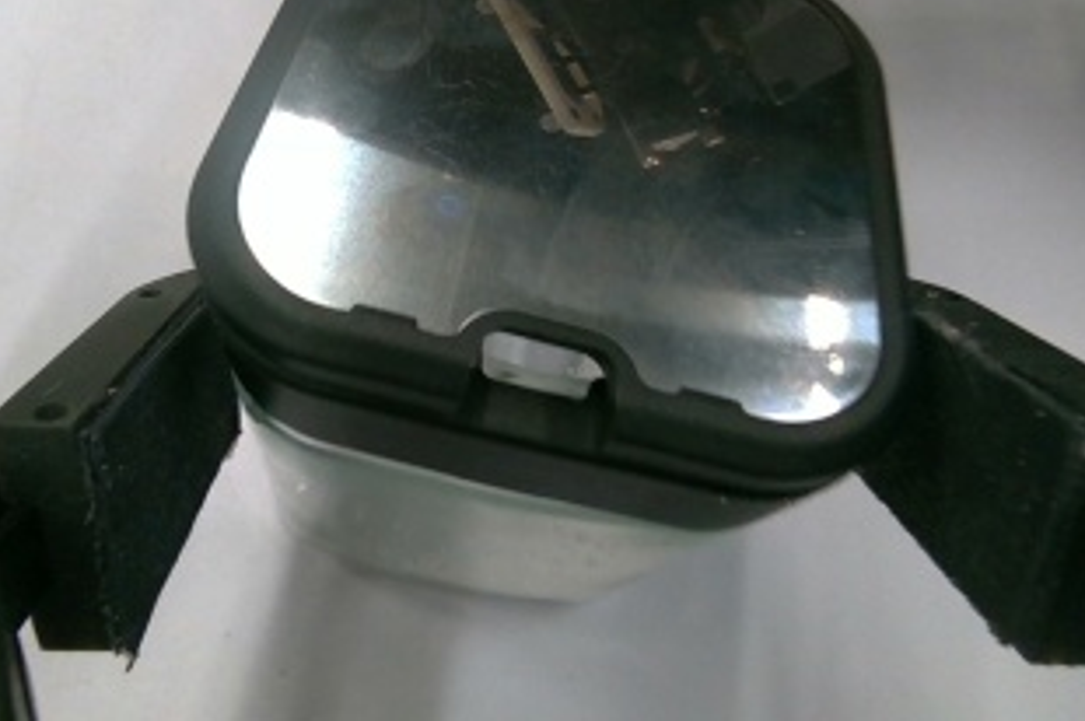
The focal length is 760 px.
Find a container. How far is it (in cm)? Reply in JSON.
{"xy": [544, 215], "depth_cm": 8.0}
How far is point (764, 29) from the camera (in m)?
0.084
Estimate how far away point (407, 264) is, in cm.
7.5
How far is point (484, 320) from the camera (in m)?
0.069
